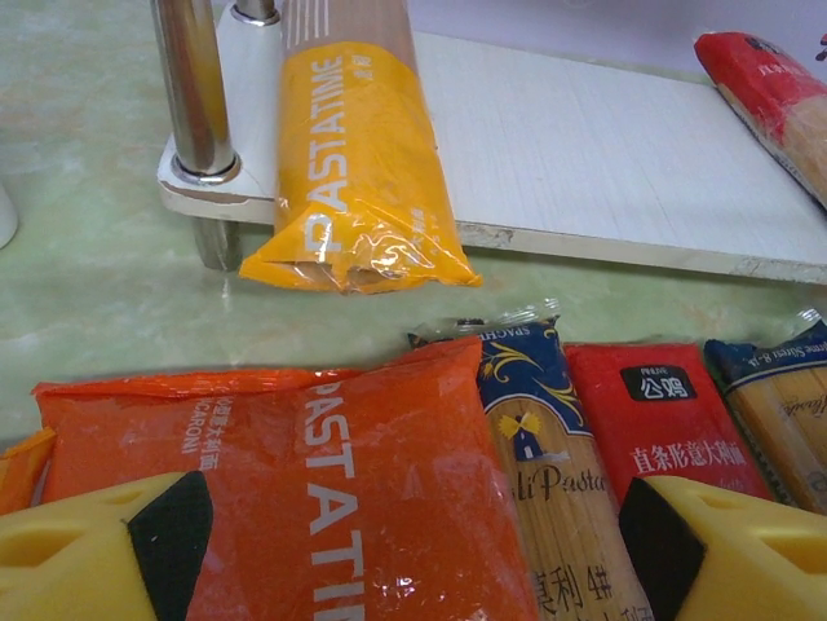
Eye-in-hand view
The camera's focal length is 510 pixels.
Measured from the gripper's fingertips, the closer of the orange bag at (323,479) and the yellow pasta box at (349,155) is the orange bag.
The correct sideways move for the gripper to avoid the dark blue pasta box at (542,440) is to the left.
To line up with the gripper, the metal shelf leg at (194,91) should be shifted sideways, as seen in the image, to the right.
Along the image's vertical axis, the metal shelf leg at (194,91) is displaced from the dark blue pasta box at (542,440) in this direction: up.
